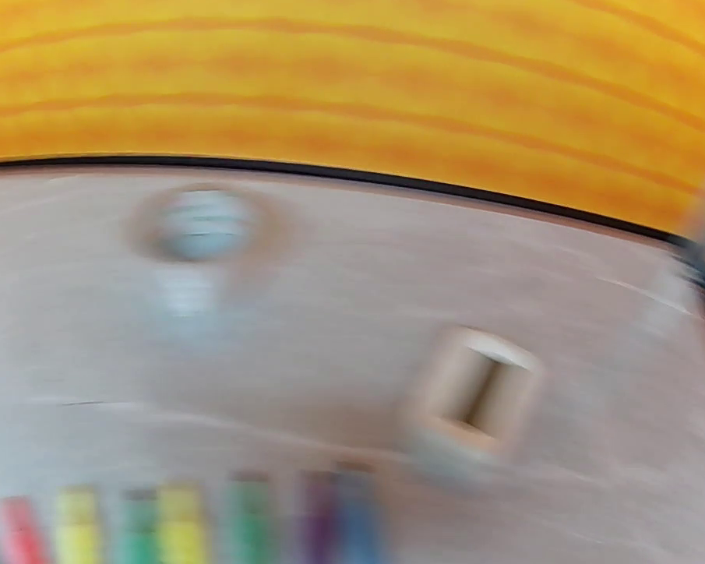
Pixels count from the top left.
Q1. Do you think the spot at pixel (411, 14) or the spot at pixel (160, 294) is closer to the camera?
A1. The spot at pixel (160, 294) is in front.

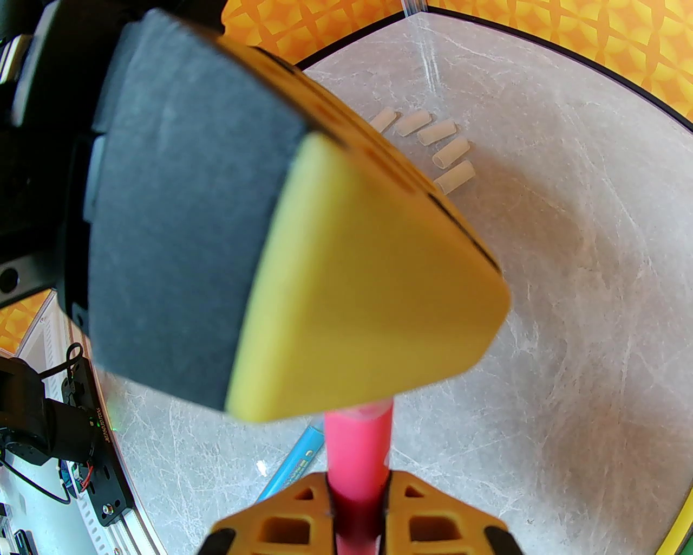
Q2. Do you think the spot at pixel (443, 401) or the spot at pixel (239, 130) is closer to the camera?
A2. The spot at pixel (239, 130) is in front.

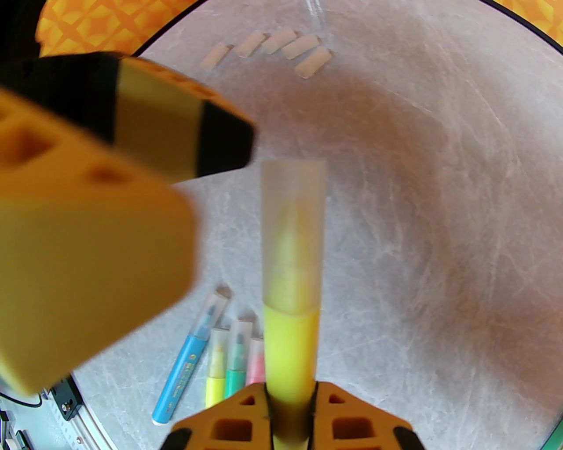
Q3. Do you think the spot at pixel (217, 345) or the spot at pixel (295, 413) is closer to the camera?
A3. The spot at pixel (295, 413) is in front.

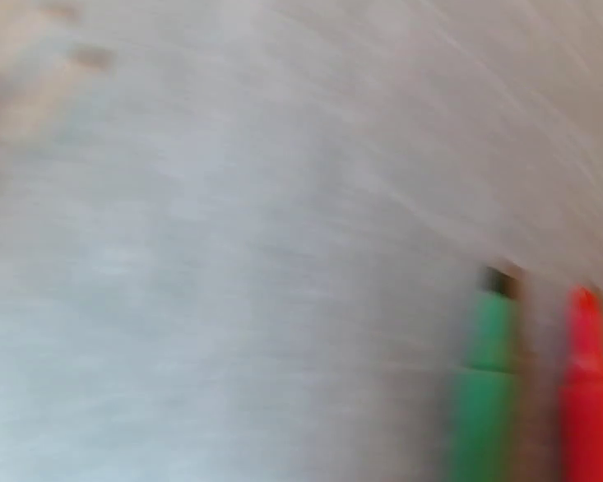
Q4. Do you think the spot at pixel (505, 336) or the spot at pixel (71, 446) is closer to the camera?
A4. The spot at pixel (505, 336) is in front.

